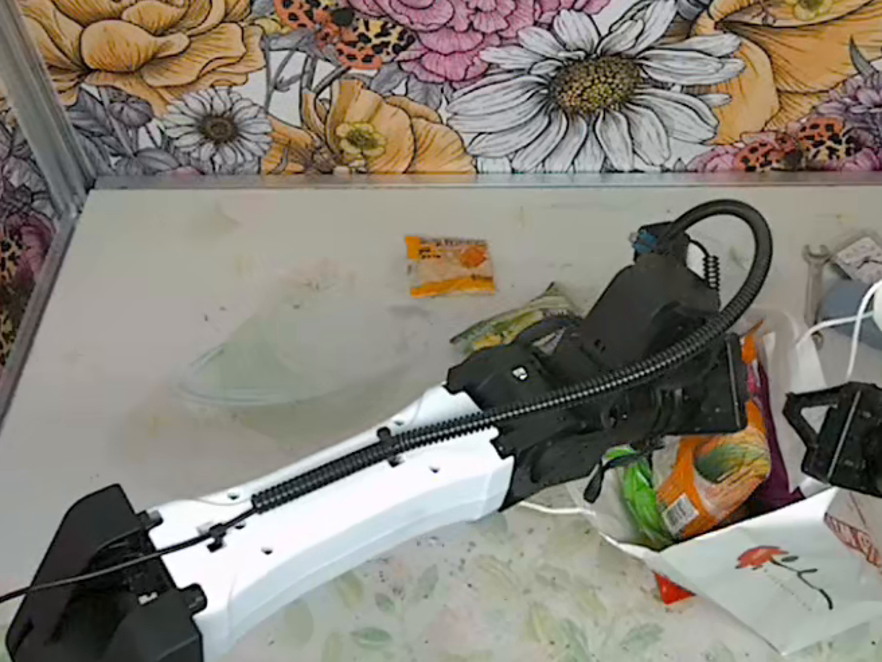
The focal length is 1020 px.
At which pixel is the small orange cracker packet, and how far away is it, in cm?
(437, 264), 112.2 cm
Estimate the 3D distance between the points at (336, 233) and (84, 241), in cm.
28.5
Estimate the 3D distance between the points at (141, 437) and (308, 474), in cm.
57.5
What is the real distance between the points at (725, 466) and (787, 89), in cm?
59.5
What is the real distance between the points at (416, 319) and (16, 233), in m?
0.46
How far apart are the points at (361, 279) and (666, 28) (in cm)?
43.1
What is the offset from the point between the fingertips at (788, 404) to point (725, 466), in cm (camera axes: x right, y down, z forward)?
-4.9, 4.1, -1.8
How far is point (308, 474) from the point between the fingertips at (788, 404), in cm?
38.0
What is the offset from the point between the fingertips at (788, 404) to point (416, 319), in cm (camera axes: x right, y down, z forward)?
-30.7, -4.6, 36.0
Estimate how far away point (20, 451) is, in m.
0.99
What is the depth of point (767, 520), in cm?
67.3
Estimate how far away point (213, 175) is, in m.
1.26
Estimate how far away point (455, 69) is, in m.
1.15
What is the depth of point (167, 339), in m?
1.07
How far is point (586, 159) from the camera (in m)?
1.26
